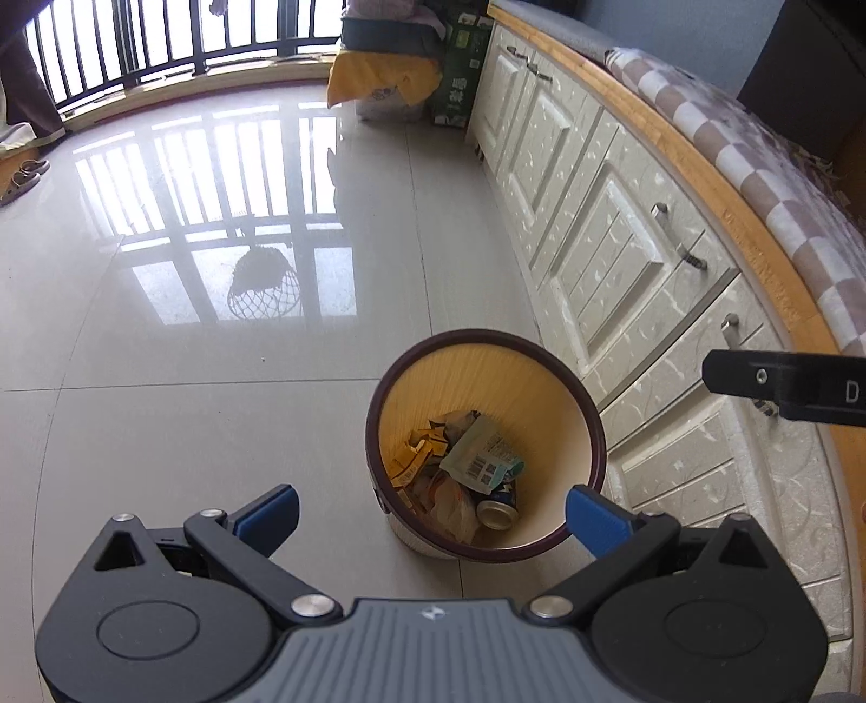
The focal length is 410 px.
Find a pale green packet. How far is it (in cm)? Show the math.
Pixel: (479, 460)
Opposite edges: (460, 437), (510, 481)
Size in the image = √((510 - 460)² + (481 - 437)²) = 67 px
Real size ≈ 8.9 cm
Depth = focal length × real size / size in the image = 410 × 8.9 / 67 = 54.5 cm
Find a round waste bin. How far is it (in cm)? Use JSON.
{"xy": [586, 403], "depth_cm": 42.3}
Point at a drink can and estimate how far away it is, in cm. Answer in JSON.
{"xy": [496, 513], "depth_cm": 53.0}
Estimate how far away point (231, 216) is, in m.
0.855
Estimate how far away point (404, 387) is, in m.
0.440
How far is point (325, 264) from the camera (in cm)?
81.1
